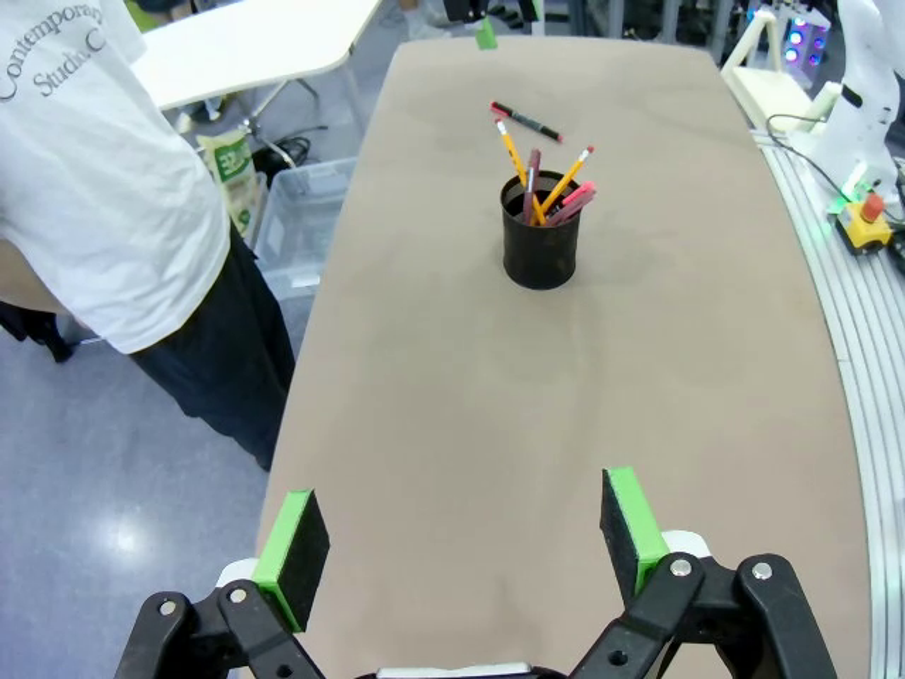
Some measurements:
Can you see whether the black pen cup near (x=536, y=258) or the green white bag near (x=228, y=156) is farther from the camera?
the green white bag
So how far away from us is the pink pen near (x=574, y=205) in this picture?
Close to 46.6 cm.
